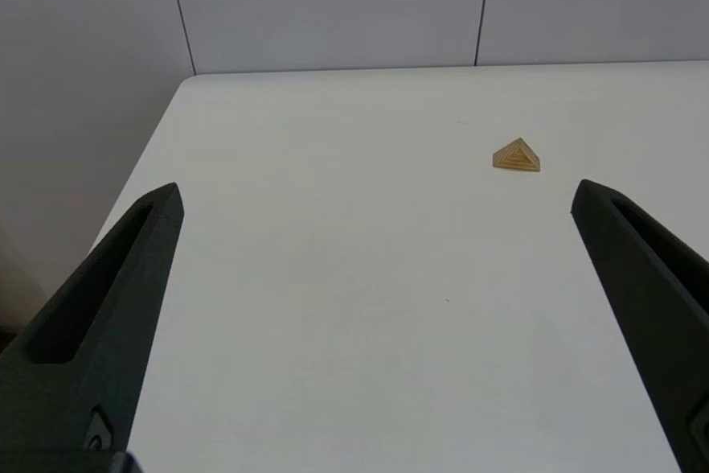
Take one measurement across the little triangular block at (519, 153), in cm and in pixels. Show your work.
Actual size ≈ 4.1 cm
Endpoints: (496, 151), (536, 155)
Size in the image = √((536 − 496)² + (155 − 151)²) = 40 px
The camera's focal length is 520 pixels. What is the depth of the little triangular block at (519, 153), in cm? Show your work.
Distance = focal length × actual size ÷ size in the image = 520 × 4.1 ÷ 40 = 53.3 cm
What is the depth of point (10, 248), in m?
1.020
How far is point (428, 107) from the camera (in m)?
0.643
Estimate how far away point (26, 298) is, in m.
1.137
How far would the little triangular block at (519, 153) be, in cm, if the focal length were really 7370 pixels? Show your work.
Distance = focal length × actual size ÷ size in the image = 7370 × 4.1 ÷ 40 = 755.4 cm
